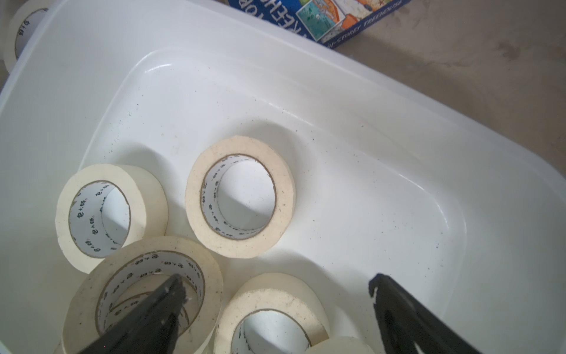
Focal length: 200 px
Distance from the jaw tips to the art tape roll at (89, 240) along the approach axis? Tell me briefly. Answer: 11.8 centimeters along the approach axis.
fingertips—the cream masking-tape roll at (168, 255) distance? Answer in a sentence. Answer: The fingertips are 16.8 centimeters from the cream masking-tape roll at (168, 255).
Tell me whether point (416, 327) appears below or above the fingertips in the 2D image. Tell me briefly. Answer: Point (416, 327) appears below the fingertips in the 2D image.
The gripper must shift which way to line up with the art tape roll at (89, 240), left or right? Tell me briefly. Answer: That's left.
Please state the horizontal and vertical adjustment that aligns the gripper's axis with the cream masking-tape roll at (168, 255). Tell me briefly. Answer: Shift 12.0 centimeters to the left and 7.6 centimeters down.
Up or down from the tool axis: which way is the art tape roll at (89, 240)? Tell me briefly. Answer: The gripper should go down.
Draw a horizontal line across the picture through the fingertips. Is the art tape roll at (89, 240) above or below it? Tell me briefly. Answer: In the picture, the art tape roll at (89, 240) is above the fingertips.
